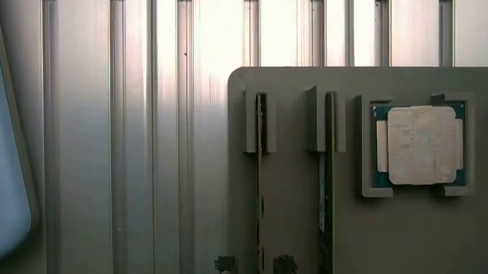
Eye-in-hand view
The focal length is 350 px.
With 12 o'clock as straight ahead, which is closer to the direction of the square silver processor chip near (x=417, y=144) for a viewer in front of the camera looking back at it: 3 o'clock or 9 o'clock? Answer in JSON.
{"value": "9 o'clock"}
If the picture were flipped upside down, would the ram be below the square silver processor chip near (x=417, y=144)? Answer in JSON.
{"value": "no"}
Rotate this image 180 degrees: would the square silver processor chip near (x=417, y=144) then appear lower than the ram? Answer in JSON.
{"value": "yes"}
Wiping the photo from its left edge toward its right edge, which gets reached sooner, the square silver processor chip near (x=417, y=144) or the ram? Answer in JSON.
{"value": "the ram"}
